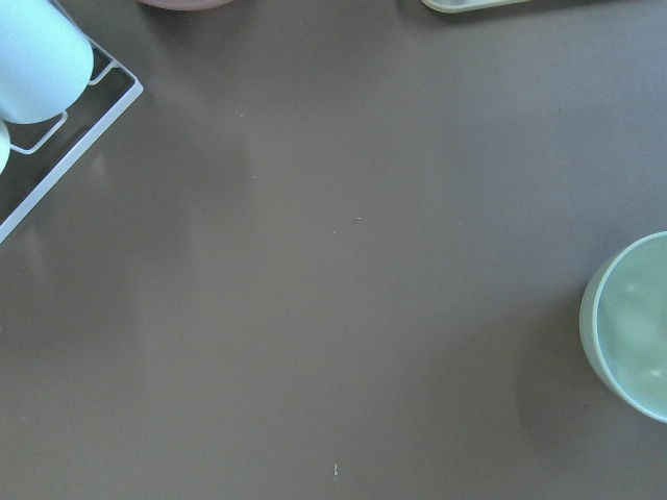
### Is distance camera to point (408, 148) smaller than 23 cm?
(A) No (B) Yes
A

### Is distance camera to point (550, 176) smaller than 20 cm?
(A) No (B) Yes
A

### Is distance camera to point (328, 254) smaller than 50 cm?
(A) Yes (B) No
A

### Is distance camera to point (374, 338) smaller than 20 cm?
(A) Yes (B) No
B

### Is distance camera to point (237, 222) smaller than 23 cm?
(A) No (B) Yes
A

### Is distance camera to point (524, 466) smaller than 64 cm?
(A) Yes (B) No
A

